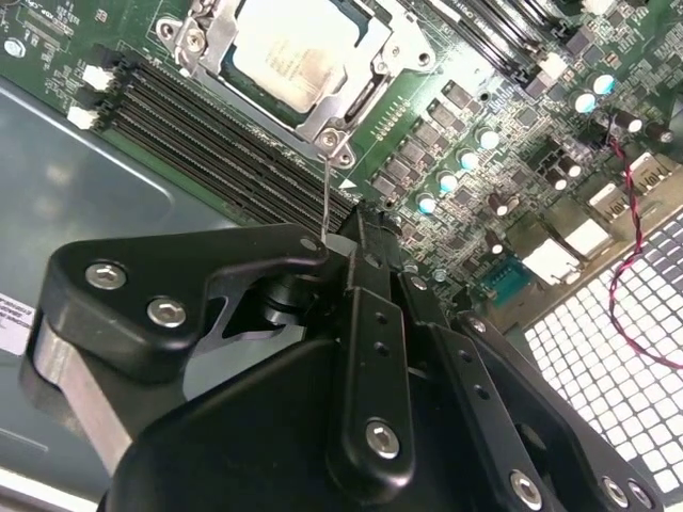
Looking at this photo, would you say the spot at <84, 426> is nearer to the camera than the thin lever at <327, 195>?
Yes.
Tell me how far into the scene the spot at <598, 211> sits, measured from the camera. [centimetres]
19.6 centimetres.
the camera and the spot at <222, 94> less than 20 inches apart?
Yes.
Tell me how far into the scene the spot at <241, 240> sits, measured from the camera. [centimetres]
9.8 centimetres.
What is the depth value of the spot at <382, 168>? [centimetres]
20.5 centimetres.
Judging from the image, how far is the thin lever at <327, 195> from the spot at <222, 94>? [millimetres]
66 millimetres.
